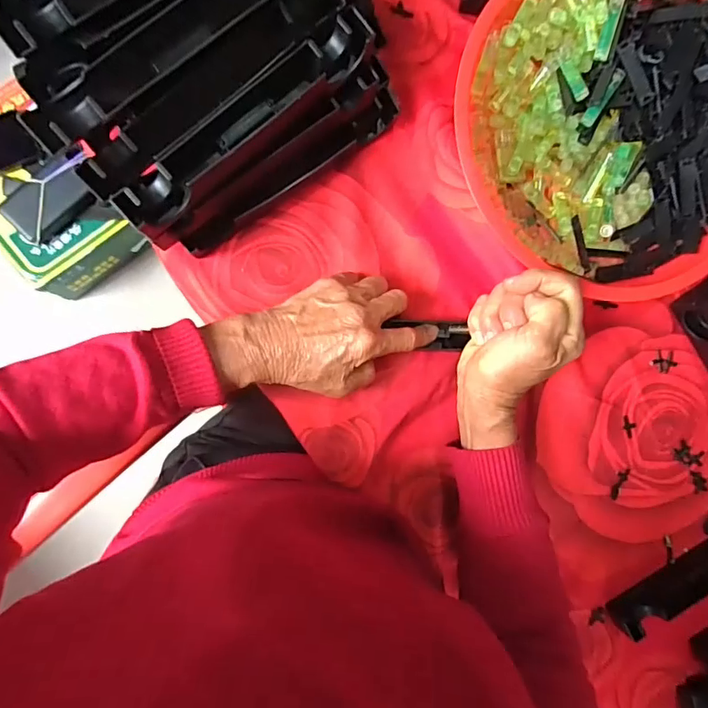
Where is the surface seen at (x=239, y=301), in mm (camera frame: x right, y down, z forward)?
(-93, -42, 399)

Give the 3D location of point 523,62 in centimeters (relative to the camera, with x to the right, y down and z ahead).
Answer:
(12.8, -21.7, 36.6)

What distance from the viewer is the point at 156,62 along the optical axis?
0.291 meters

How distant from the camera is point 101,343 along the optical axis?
311 millimetres

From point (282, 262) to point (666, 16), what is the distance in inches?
13.28

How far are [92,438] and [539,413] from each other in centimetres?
33.9

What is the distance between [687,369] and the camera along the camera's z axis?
434 mm

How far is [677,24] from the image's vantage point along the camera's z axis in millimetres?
351

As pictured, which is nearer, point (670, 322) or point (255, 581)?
point (255, 581)

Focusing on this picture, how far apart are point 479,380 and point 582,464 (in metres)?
0.166

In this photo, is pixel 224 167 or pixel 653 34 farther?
pixel 653 34

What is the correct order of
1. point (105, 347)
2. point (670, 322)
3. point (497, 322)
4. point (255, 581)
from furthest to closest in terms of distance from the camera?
1. point (670, 322)
2. point (497, 322)
3. point (105, 347)
4. point (255, 581)

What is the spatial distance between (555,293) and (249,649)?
0.897 feet

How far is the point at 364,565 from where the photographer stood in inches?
11.84

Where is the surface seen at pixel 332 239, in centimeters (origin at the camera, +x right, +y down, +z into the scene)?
(-1.7, -9.3, 40.1)

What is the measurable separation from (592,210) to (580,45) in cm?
11.9

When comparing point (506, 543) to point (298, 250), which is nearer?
point (506, 543)

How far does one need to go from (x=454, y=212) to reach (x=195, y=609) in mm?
341

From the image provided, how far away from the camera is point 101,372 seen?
0.298m

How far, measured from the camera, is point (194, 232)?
36.5 centimetres

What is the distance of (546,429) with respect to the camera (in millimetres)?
410

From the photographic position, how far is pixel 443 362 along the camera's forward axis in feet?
1.325

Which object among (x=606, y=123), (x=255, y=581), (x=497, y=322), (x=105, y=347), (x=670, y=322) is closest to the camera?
(x=255, y=581)
